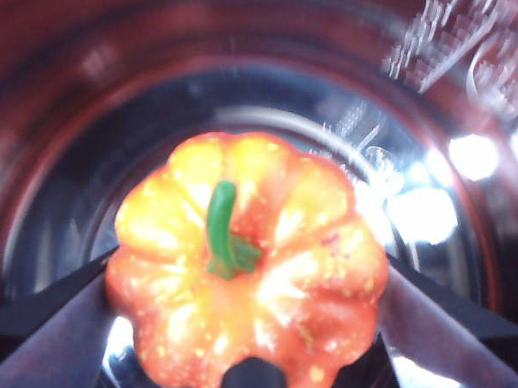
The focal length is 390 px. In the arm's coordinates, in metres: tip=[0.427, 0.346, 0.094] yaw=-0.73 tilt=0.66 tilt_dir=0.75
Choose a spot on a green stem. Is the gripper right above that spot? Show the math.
Green stem: at (224, 235)
Going straight down, the gripper lands at: (246, 256)
Error right in the image ≈ -0.008 m
Error up in the image ≈ 0.000 m
Image right, in the arm's axes = (cos(yaw), sin(yaw)) = (cos(-0.73), sin(-0.73)) = (0.745, -0.667)
Image up, in the arm's axes = (-sin(yaw), cos(yaw)) = (0.667, 0.745)
Move = error right × image right + error up × image up = -0.008 × (0.745, -0.667) + 0.000 × (0.667, 0.745) = (-0.006, 0.005) m
Target = tip + move = (0.427, 0.346) + (-0.006, 0.005) = (0.421, 0.351) m
Distance to move = √((-0.006)² + 0.005²) = 0.008 m
Lined up (within 0.02 m)? 0.008 < 0.02, so yes
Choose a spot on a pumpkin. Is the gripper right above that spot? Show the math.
Pumpkin: at (245, 299)
Going straight down, the gripper lands at: (246, 256)
Error right in the image ≈ -0.003 m
Error up in the image ≈ -0.013 m
Image right, in the arm's axes = (cos(yaw), sin(yaw)) = (cos(-0.73), sin(-0.73)) = (0.745, -0.667)
Image up, in the arm's axes = (-sin(yaw), cos(yaw)) = (0.667, 0.745)
Move = error right × image right + error up × image up = -0.003 × (0.745, -0.667) + (-0.013) × (0.667, 0.745) = (-0.011, -0.008) m
Target = tip + move = (0.427, 0.346) + (-0.011, -0.008) = (0.416, 0.338) m
Distance to move = √((-0.011)² + (-0.008)²) = 0.014 m
Lined up (within 0.02 m)? 0.014 < 0.02, so yes
